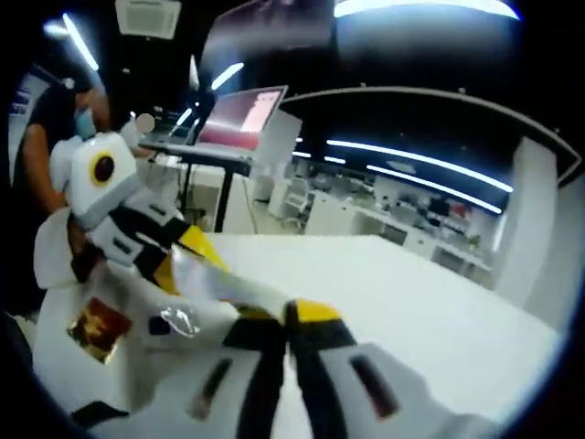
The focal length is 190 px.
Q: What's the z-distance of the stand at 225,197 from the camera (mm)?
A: Around 679 mm.
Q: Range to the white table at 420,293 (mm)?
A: Maybe 368 mm.
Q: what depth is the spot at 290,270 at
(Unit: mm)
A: About 349 mm.
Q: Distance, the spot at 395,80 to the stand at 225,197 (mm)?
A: Around 2748 mm, point to point.
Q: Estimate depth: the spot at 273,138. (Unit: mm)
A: I'd estimate 4356 mm.
